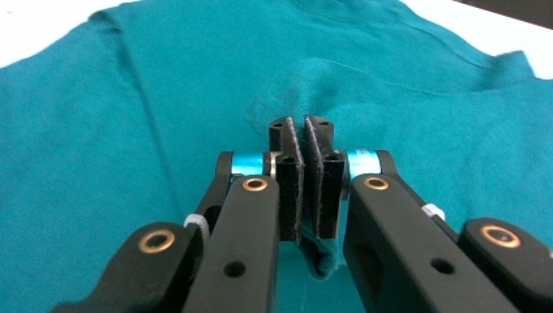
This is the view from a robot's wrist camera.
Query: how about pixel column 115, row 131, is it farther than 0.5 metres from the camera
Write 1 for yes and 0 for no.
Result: 0
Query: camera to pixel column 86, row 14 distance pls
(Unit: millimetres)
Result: It's about 309 millimetres away.
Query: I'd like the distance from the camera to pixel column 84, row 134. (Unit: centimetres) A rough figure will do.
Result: It's 21 centimetres away.
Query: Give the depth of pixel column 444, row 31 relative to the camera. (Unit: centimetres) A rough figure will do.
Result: It's roughly 28 centimetres from the lens.
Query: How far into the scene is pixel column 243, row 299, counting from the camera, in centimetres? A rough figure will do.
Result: Roughly 5 centimetres from the viewpoint.
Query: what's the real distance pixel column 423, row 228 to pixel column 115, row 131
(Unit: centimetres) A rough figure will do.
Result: I'd say 22 centimetres.
